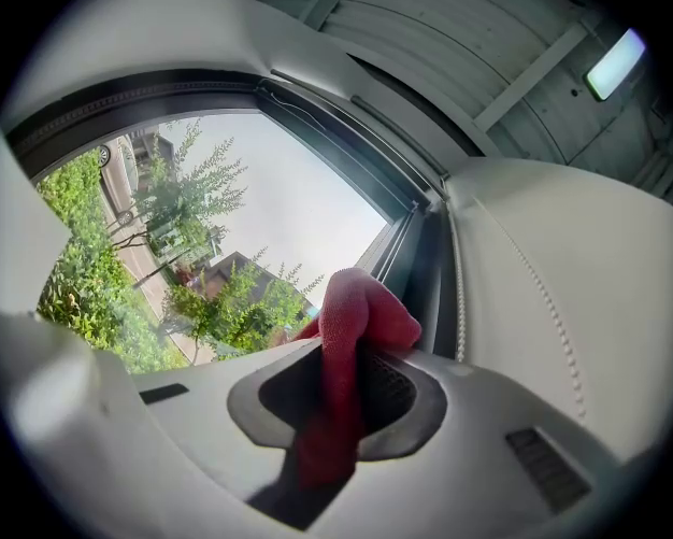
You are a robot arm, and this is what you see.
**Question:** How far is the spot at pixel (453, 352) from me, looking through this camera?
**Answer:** Around 4.2 inches.

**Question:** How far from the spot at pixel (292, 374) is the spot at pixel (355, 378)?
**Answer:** 1.6 inches or so.

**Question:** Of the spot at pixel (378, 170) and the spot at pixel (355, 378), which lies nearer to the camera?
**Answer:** The spot at pixel (355, 378) sits closer.

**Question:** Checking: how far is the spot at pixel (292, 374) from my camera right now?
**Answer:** It's about 2.8 inches away.

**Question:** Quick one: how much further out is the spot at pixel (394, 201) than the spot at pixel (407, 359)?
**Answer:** It's 12.0 inches deeper.

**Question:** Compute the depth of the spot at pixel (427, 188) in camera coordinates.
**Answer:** Maybe 14.4 inches.

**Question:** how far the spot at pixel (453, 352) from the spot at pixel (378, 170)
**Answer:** Close to 15.5 inches.

